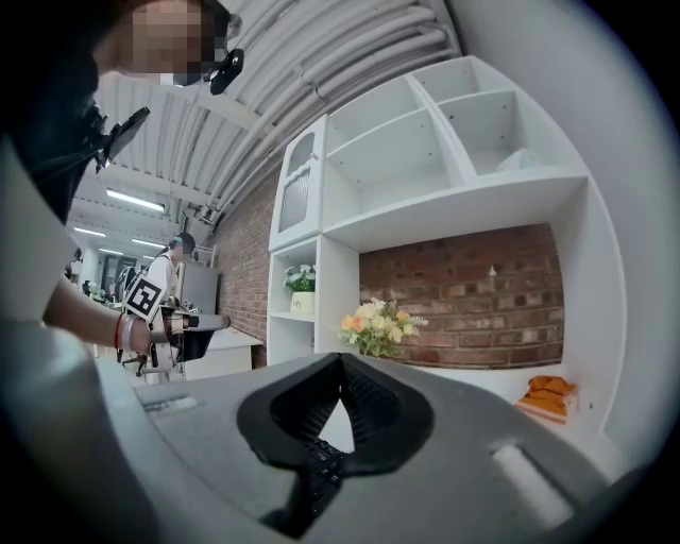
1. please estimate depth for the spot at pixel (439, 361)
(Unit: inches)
19.4 in
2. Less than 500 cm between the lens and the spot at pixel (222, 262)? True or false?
true
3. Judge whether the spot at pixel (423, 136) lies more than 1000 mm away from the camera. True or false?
false
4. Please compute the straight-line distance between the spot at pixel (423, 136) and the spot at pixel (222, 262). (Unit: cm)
278.2 cm
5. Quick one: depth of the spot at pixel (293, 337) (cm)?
66.5 cm
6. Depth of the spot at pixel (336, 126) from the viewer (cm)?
60.6 cm
